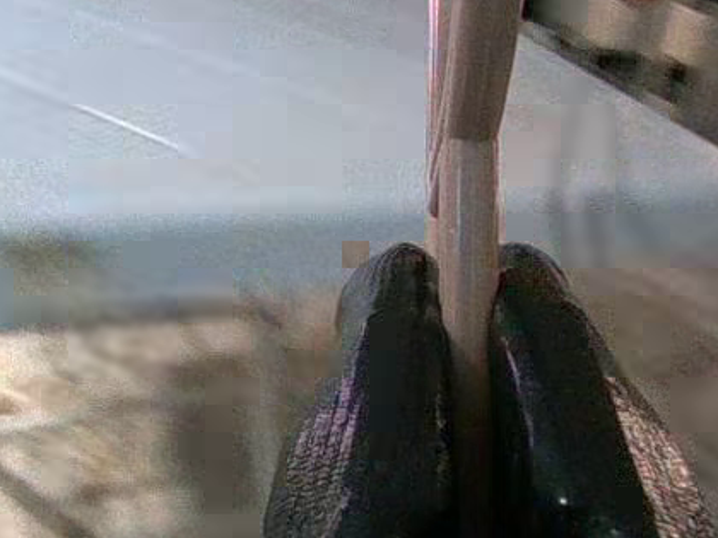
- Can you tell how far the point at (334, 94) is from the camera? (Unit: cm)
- Approximately 35.9 centimetres
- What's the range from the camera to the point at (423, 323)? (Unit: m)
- Approximately 0.073 metres
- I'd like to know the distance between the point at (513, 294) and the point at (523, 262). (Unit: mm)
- Approximately 8 millimetres
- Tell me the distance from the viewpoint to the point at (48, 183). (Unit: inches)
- Approximately 9.9 inches
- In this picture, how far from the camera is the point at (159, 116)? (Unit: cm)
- Approximately 31.2 centimetres
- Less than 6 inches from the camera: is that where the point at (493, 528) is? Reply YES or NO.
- YES
